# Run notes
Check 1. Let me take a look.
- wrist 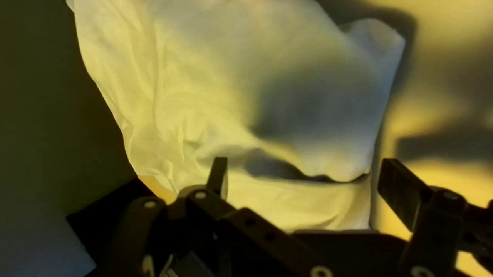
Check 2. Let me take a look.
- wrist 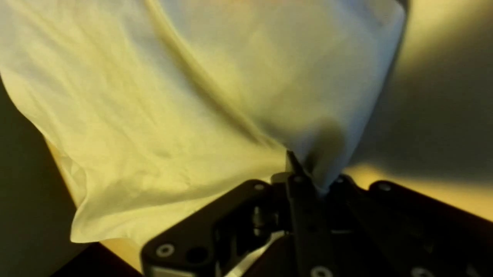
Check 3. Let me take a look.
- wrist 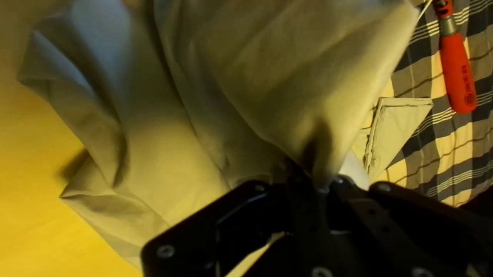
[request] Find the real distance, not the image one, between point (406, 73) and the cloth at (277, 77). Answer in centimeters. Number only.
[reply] 86.0
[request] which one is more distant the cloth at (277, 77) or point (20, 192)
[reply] point (20, 192)
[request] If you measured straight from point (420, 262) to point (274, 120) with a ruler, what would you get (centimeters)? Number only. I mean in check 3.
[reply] 8.1
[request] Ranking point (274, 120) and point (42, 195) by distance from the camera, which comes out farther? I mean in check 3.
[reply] point (42, 195)
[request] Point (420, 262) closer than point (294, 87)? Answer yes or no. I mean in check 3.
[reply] Yes.
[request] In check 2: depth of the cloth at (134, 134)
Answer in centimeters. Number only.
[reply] 21.6
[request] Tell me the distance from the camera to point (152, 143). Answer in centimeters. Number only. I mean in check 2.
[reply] 20.9
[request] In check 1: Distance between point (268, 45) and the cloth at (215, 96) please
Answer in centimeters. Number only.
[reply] 4.8
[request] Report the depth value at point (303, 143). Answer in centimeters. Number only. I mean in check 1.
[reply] 16.9
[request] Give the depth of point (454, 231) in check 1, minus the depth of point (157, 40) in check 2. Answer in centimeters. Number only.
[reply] -9.1
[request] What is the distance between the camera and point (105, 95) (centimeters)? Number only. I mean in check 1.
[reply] 30.2
